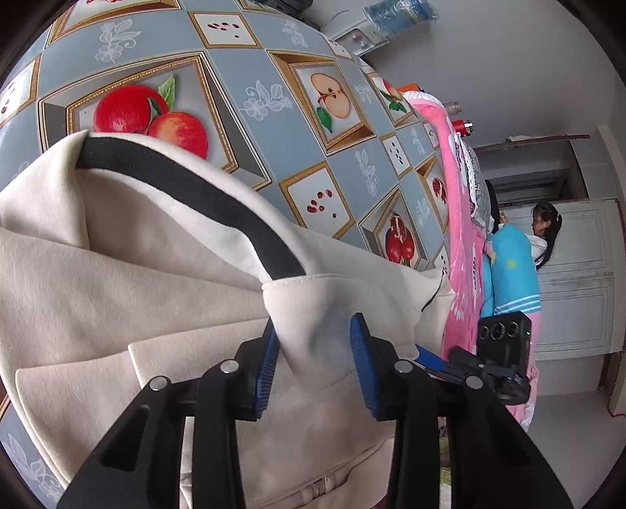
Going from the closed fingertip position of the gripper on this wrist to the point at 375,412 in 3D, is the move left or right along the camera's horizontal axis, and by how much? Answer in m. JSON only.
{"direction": "right", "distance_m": 0.020}

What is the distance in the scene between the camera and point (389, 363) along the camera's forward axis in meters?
0.084

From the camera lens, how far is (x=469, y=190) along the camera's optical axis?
0.653 meters

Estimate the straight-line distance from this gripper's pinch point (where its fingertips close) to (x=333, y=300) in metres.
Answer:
0.018

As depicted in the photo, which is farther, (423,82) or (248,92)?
(423,82)

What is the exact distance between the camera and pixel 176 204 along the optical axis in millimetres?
98

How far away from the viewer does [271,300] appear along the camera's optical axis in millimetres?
120

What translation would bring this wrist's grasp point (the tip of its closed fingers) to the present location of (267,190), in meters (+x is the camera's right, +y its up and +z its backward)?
(-0.032, 0.086, -0.031)

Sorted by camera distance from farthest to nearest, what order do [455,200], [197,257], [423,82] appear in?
[423,82]
[455,200]
[197,257]

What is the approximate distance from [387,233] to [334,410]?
0.201 meters

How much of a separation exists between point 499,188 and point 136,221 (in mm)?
4037

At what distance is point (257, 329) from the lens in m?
0.126

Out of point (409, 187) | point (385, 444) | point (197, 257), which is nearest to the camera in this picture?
point (197, 257)

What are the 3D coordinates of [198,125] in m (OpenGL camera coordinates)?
(-0.075, 0.089, -0.124)

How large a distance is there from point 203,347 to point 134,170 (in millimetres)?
92

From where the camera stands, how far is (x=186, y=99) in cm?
11.6

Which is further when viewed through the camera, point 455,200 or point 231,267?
point 455,200

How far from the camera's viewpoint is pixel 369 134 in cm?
27.6

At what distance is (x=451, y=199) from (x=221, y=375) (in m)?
0.570

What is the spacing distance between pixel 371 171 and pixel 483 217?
0.905 meters

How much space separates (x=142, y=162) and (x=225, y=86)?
0.101 meters

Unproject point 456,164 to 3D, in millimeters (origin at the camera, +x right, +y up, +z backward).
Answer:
(373, 257, -510)

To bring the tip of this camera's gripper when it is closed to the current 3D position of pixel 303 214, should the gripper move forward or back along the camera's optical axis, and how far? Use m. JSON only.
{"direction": "forward", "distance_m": 0.053}

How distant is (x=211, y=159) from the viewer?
0.132m

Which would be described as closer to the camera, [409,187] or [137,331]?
[137,331]

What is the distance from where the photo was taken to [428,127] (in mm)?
421

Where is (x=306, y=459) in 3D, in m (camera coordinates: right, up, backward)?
(-0.005, -0.152, -0.141)
